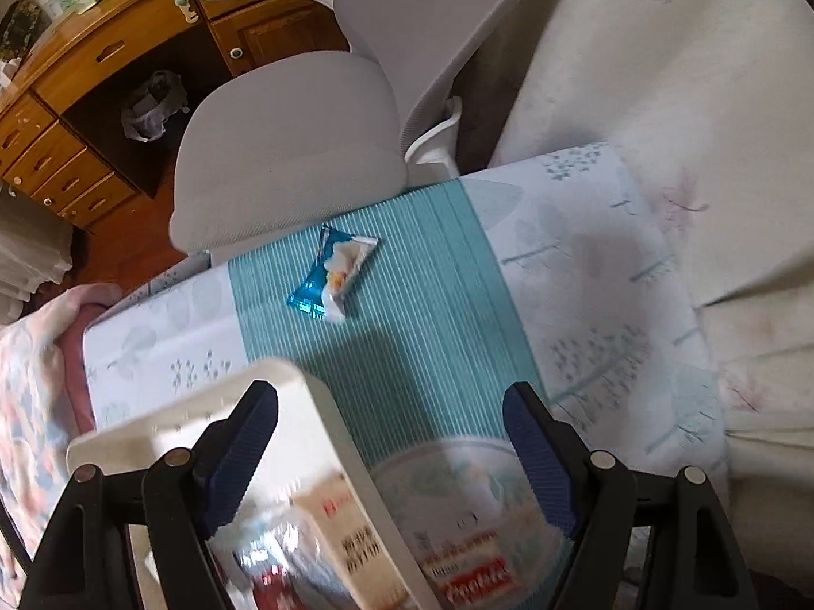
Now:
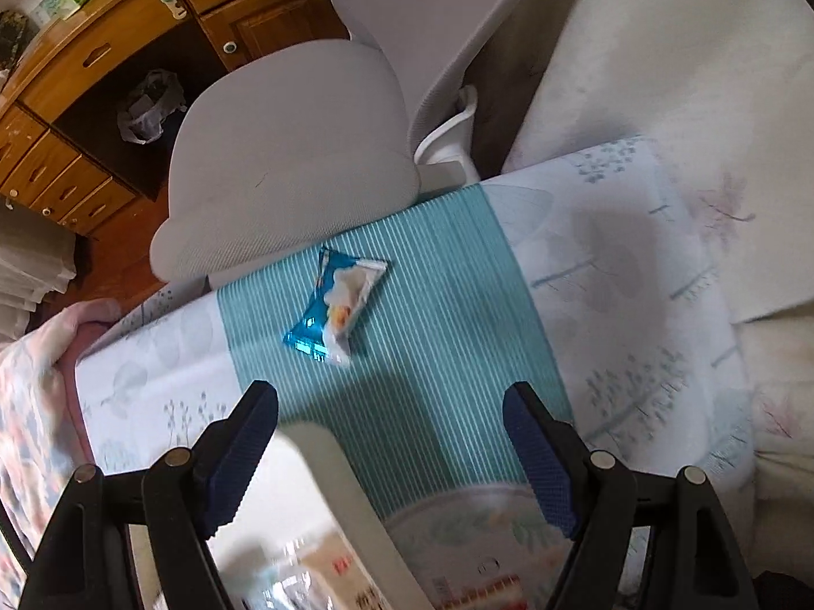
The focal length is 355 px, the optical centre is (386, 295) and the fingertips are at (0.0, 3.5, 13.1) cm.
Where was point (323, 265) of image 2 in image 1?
[324, 239]
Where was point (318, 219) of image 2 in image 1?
[317, 204]
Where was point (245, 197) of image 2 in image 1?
[258, 182]
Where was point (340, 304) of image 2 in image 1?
[337, 270]
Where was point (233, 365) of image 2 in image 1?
[239, 326]
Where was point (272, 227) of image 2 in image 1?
[277, 209]
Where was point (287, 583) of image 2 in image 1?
[278, 531]
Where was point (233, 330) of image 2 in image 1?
[241, 295]
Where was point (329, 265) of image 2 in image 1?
[329, 239]
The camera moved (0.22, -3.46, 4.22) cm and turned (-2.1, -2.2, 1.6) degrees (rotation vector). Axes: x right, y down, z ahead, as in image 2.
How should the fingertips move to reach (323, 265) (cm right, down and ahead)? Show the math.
Same point in image 1: (324, 239)
Lens distortion: small
Without the rotation = (324, 239) rotated by (2.1, 2.2, -1.6) degrees = (336, 228)
Shift in y = 228 - 265 = -37 px
Pixels from centre = 228 - 295 = -67 px
Depth = (focal length * move down - pixels from centre * move ahead) / shift = (355 * (-3.46) - (-67) * 4.22) / (-37) = (-1228.3 - (-282.74)) / (-37) = -945.56 / (-37) = 25.6 cm
Right of the camera = (x - centre x) * depth / focal length = (323 - 386) * 25.6 / 355 = -4.5 cm
Down from the camera = (y - centre y) * depth / focal length = (265 - 295) * 25.6 / 355 = -2.2 cm
Offset = (right, down, depth) - fingertips = (-4.5, -2.2, 25.6) - (0.0, 3.5, 13.1) = (-4.5, -5.7, 12.5) cm
If I closed now, would that point be between the fingertips? no
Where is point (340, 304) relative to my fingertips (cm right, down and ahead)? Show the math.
Same point in image 1: (337, 270)
Lens distortion: small
Without the rotation = (337, 270) rotated by (2.1, 2.2, -1.6) degrees = (350, 258)
Shift in y = 258 - 304 = -46 px
Pixels from centre = 258 - 295 = -37 px
Depth = (focal length * move down - pixels from centre * move ahead) / shift = (355 * (-3.46) - (-37) * 4.22) / (-46) = (-1228.3 - (-156.14)) / (-46) = -1072.16 / (-46) = 23.3 cm
Right of the camera = (x - centre x) * depth / focal length = (340 - 386) * 23.3 / 355 = -3.0 cm
Down from the camera = (y - centre y) * depth / focal length = (304 - 295) * 23.3 / 355 = 0.6 cm
Offset = (right, down, depth) - fingertips = (-3.0, 0.6, 23.3) - (0.0, 3.5, 13.1) = (-3.0, -2.9, 10.2) cm
If I closed now, would that point be between the fingertips? no
